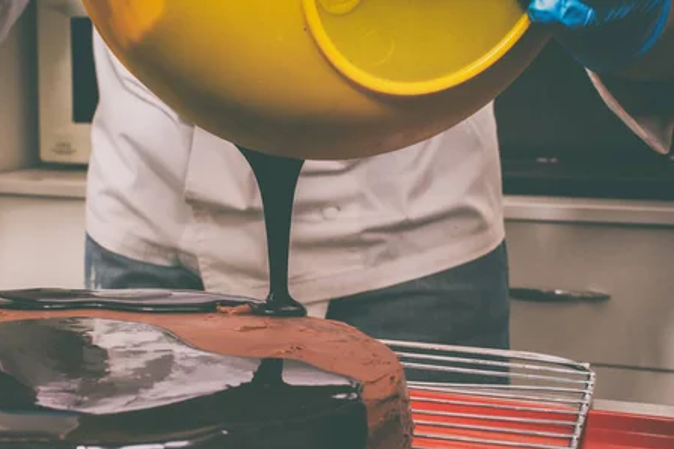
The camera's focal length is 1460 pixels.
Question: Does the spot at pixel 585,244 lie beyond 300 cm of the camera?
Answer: No

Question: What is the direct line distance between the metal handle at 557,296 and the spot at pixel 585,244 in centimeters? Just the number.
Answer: 7.9

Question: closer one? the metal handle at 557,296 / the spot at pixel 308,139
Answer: spot at pixel 308,139

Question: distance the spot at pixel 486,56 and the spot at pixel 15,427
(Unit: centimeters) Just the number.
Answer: 36.2

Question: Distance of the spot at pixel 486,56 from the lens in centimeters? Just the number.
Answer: 88.1

